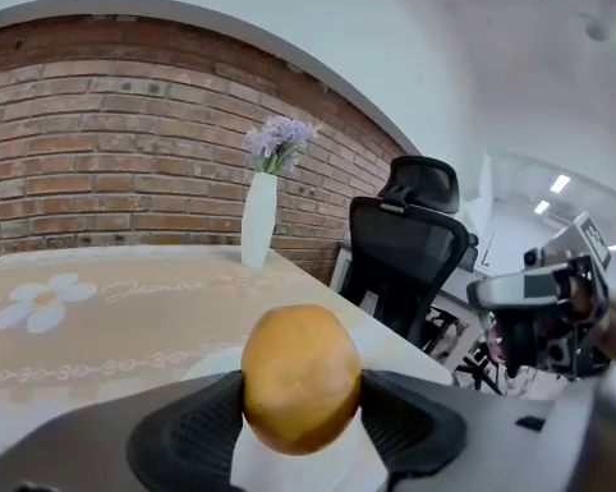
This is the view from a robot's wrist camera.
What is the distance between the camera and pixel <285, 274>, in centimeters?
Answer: about 45.0 cm
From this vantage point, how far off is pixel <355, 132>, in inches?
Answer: about 37.4 in
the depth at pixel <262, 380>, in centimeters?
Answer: about 7.0 cm
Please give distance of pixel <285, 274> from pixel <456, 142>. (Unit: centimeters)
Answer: about 214.5 cm
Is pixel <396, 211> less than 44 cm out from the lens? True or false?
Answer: false
